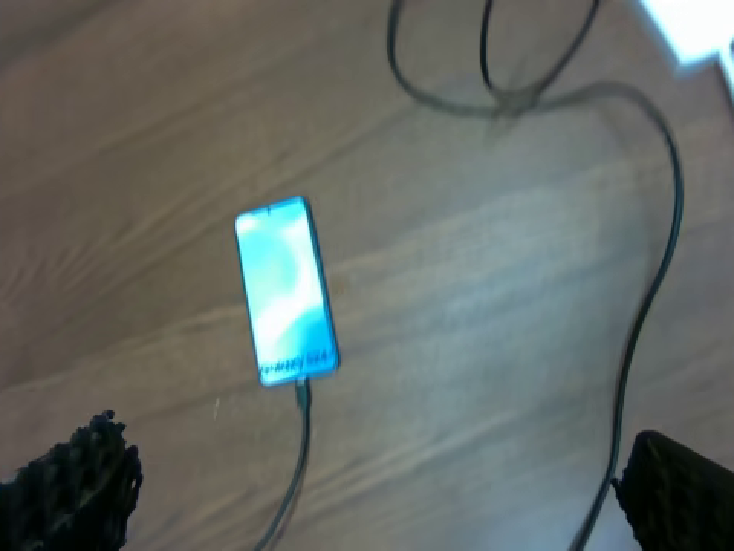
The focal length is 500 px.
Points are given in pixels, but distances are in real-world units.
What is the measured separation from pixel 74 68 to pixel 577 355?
1.981 feet

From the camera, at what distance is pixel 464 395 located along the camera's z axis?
395mm

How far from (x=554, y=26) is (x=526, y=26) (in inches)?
0.90

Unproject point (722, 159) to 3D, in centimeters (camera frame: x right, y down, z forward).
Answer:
(26.9, -8.7, 36.0)

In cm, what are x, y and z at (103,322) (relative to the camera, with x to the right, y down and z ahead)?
(-26.4, 4.7, 50.8)

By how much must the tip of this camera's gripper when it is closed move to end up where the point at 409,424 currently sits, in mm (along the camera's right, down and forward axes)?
(31, 87, 310)

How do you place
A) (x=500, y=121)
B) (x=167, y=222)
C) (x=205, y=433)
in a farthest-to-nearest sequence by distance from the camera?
(x=167, y=222) > (x=205, y=433) > (x=500, y=121)

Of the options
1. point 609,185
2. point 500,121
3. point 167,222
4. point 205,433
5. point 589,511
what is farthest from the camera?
point 167,222

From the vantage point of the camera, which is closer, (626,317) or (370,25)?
(626,317)

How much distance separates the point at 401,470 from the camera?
15.82 inches

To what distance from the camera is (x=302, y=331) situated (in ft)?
1.427

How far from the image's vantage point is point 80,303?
1.704 feet

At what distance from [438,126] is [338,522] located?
34.6cm

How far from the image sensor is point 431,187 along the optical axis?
0.425 meters

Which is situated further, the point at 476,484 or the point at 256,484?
the point at 256,484

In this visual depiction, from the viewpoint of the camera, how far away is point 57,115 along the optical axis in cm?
56.5

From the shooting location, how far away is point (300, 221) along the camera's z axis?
44.8 cm

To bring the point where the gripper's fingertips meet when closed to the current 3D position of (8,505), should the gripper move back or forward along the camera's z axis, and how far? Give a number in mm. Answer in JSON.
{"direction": "back", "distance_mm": 29}

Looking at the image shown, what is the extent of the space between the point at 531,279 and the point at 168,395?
0.346 m

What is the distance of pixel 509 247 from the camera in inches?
15.69

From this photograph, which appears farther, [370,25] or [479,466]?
[370,25]

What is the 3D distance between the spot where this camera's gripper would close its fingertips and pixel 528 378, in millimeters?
316

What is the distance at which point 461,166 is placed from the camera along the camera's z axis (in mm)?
420

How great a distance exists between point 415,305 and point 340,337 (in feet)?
0.234

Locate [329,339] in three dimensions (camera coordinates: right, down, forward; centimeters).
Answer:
(-3.1, 5.4, 42.7)

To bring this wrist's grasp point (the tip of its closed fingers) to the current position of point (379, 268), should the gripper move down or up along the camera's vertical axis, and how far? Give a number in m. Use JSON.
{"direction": "up", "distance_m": 0.040}

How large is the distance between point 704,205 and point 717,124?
0.064 metres
